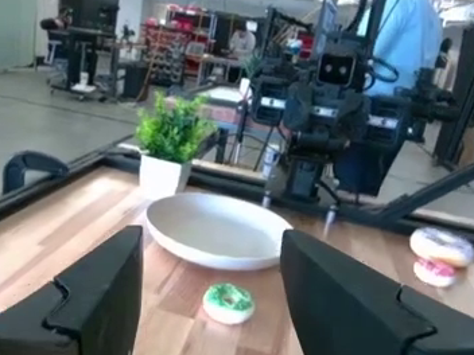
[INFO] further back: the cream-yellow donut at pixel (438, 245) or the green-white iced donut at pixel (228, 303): The cream-yellow donut
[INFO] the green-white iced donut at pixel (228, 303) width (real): 4.9 centimeters
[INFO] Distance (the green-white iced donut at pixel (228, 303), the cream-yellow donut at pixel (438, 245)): 33.6 centimeters
